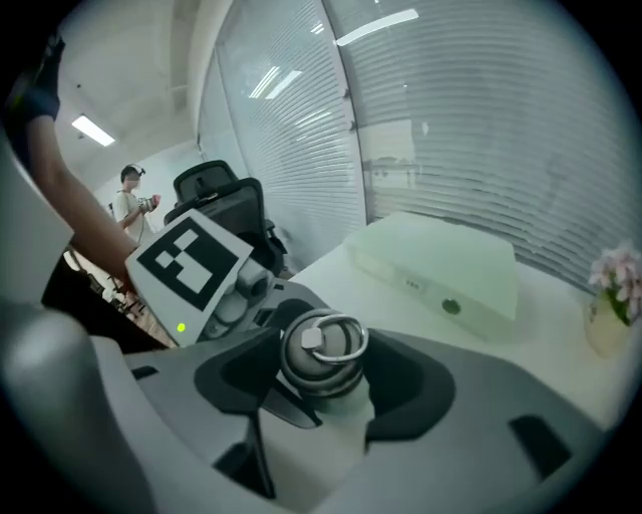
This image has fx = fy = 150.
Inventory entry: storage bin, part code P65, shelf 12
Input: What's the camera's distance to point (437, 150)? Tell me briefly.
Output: 26.7 centimetres, roughly.
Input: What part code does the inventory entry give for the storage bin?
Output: The part code is P65.
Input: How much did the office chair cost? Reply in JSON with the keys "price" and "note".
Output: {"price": null, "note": "The photo doesn't show what the chair cost."}
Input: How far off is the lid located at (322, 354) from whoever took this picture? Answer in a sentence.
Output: I'd say 7.7 centimetres.
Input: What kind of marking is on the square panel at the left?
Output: A black and white square marker
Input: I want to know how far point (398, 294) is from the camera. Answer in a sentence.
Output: I'd estimate 24.3 centimetres.
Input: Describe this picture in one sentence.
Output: A gripper holds a round grey item with a metal ring on top over a white table, with a pale box and a vase of pink flowers nearby and a person standing in the background.
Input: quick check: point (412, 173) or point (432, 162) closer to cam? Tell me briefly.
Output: Point (432, 162), it seems.
